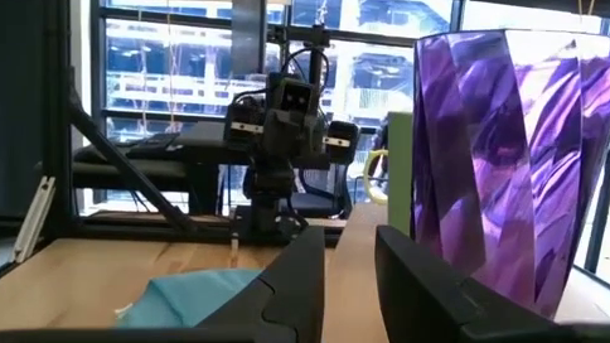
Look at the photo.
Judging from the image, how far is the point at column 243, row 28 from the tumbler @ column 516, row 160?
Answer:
It's about 1287 mm.
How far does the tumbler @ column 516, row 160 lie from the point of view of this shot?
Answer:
It's 159 mm away.
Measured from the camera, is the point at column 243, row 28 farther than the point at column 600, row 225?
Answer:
No.
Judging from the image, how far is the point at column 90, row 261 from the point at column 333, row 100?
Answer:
My estimate is 3350 mm.
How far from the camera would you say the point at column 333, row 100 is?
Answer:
The depth is 3841 mm.
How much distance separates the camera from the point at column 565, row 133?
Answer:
Maybe 155 mm.
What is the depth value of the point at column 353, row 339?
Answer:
Approximately 236 mm.
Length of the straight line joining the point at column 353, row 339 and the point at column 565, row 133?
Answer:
The distance is about 157 mm.
